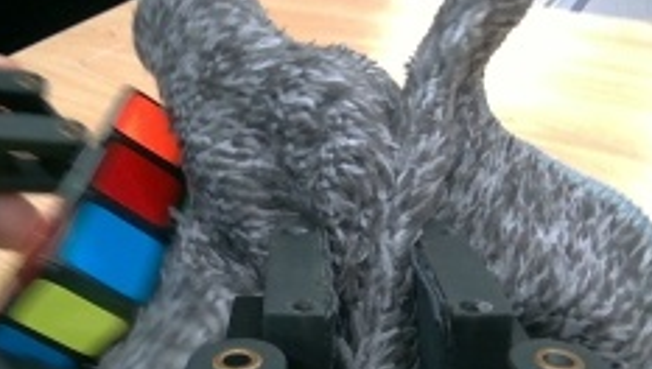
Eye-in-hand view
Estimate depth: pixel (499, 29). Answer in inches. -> In this image, the depth of pixel (499, 29) is roughly 4 inches.
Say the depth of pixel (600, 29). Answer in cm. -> Seen from the camera, pixel (600, 29) lies at a depth of 47 centimetres.
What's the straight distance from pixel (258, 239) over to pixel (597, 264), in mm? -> A string stretched from pixel (258, 239) to pixel (597, 264) would measure 60 millimetres.
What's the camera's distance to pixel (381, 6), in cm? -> From the viewpoint of this photo, pixel (381, 6) is 54 centimetres away.
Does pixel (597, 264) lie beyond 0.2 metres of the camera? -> no
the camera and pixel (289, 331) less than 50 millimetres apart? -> no
